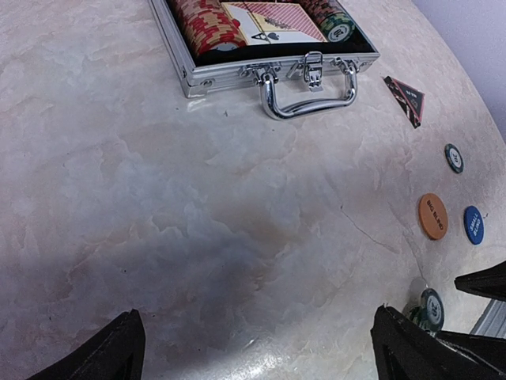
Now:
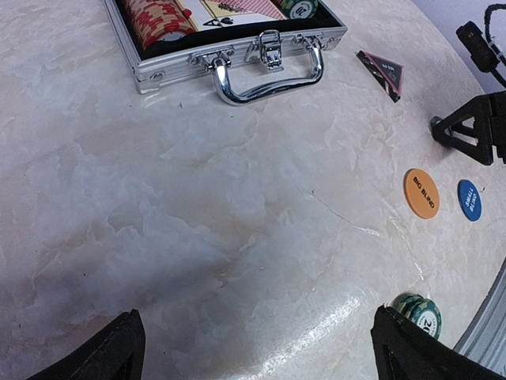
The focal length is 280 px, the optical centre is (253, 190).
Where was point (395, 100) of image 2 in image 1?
[415, 126]
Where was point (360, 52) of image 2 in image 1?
[388, 77]
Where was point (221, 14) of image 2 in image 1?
[268, 29]
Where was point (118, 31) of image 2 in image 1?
[165, 31]
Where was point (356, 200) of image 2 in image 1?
[377, 218]
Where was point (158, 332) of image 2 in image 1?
[195, 330]
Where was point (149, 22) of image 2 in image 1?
[204, 29]
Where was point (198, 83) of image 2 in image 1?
[242, 93]
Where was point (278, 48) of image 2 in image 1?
[320, 69]
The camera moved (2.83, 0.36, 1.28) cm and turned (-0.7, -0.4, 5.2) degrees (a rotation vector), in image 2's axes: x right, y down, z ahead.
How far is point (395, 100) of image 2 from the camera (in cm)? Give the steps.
Same point in image 1: (415, 126)
Lens distortion: too large to triangulate
Depth ~ 26.4 cm
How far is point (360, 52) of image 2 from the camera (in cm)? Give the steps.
Same point in image 1: (388, 77)
Lens distortion: too large to triangulate
Depth ~ 26.8 cm
